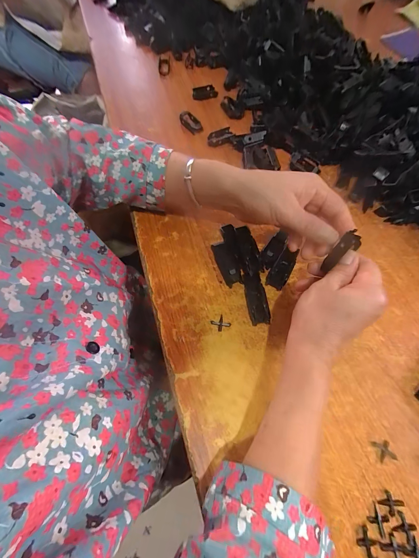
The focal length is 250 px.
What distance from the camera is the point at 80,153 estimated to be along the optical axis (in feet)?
0.943

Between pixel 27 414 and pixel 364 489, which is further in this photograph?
pixel 364 489

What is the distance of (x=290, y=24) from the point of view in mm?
445

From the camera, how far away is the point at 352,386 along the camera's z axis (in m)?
0.277

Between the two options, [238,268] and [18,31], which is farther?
[18,31]

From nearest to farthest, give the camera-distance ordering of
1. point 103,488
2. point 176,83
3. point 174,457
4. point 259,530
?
point 259,530
point 103,488
point 174,457
point 176,83

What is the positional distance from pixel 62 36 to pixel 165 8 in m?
0.479

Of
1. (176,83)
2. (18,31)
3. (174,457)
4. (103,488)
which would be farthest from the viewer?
(18,31)

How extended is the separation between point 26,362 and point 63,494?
0.088 metres

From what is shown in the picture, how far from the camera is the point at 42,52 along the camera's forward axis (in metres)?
0.815

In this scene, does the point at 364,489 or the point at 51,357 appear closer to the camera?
the point at 51,357

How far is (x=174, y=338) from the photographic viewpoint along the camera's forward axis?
29.4cm

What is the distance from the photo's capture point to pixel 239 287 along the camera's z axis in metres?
0.325

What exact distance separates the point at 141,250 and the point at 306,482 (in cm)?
29.7

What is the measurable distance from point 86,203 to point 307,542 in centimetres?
41.3

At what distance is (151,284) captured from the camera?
32.5 centimetres

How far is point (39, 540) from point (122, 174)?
1.049 feet

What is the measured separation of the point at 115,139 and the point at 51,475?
0.324 m

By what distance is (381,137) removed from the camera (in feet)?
1.221

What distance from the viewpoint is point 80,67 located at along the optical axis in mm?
817

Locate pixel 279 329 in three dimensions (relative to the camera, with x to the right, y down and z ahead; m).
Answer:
(0.085, 0.062, 0.303)

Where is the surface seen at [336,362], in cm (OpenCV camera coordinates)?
(14.6, 9.6, 28.4)

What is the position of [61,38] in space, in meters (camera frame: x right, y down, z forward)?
(-0.464, -0.752, 0.778)
